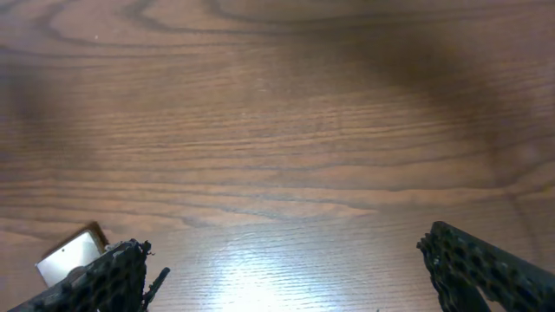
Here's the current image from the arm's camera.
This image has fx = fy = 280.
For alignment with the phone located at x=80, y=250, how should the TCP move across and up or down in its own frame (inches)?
The alignment correction needed for the phone located at x=80, y=250 in the gripper's own frame is 8.4 in to the left and 5.9 in down.
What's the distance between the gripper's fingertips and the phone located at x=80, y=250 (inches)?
The gap between the jaw tips and the phone located at x=80, y=250 is about 12.1 in.
